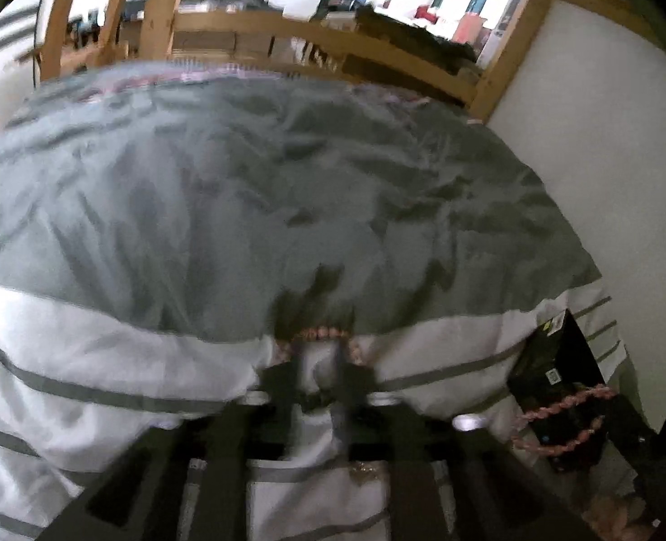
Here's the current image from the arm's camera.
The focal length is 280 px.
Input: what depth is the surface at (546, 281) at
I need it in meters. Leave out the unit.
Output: 0.360
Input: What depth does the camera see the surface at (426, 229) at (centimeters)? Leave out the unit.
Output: 31.0
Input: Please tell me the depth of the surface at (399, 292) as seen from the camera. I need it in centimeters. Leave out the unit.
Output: 22.0
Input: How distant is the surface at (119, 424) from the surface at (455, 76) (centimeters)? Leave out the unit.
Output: 115.7
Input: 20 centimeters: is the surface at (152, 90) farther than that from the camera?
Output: yes
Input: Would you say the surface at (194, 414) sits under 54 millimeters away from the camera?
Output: no
